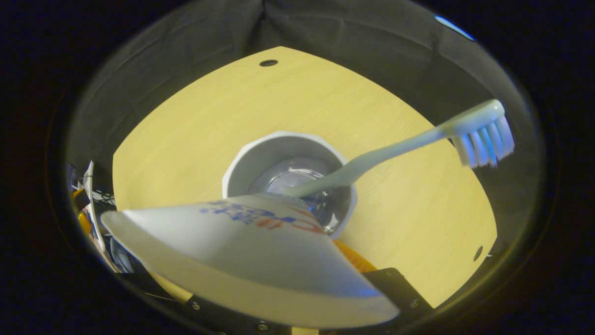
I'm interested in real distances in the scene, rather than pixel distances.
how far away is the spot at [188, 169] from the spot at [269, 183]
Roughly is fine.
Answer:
8in
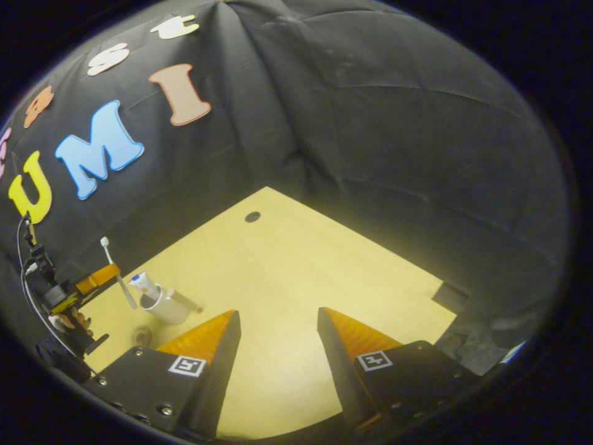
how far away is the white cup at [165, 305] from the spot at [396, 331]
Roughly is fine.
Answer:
17in
